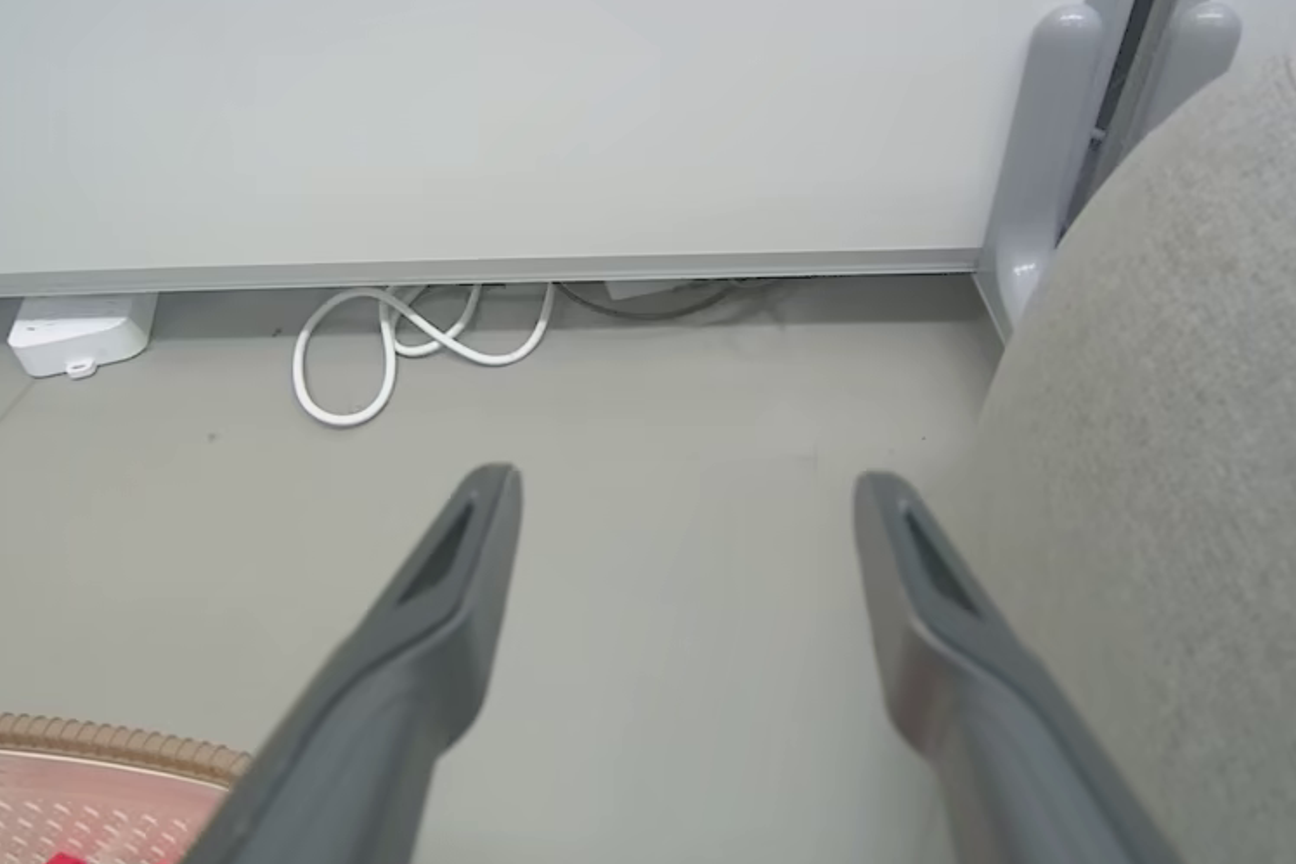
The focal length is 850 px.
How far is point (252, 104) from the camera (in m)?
0.519
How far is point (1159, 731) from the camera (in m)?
0.185
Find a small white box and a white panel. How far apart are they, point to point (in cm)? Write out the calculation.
Small white box: pixel (82, 338), depth ≈ 64.7 cm
White panel: pixel (371, 42), depth ≈ 49.2 cm
Gap across the image ≈ 32.3 cm
Depth gap = 64.7 - 49.2 = 15.5 cm
Straight-line distance = √(gap across the image² + depth gap²) = √(32.3² + 15.5²) = 35.8 cm
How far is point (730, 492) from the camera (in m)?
0.551
